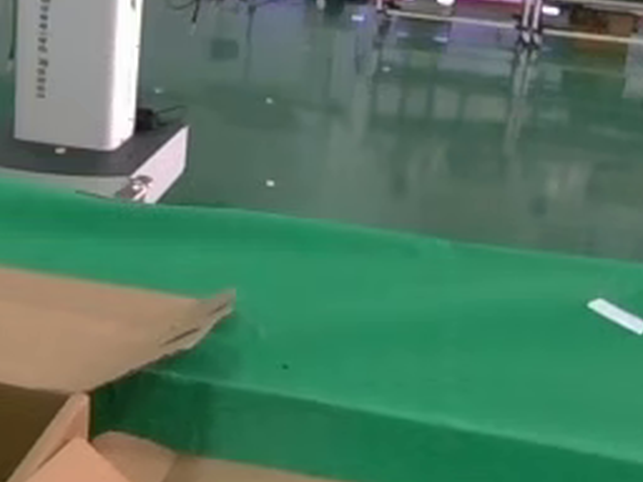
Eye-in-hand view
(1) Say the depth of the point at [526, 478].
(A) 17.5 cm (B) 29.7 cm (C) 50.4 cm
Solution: C
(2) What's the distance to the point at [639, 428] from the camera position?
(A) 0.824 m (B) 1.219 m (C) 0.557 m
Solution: C
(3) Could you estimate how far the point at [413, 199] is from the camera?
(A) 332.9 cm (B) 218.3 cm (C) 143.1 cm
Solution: A
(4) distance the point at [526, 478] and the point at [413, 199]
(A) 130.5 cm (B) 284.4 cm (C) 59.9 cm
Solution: B
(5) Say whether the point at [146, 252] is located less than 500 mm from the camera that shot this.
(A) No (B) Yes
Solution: A
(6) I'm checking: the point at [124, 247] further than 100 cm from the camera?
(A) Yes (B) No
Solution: B
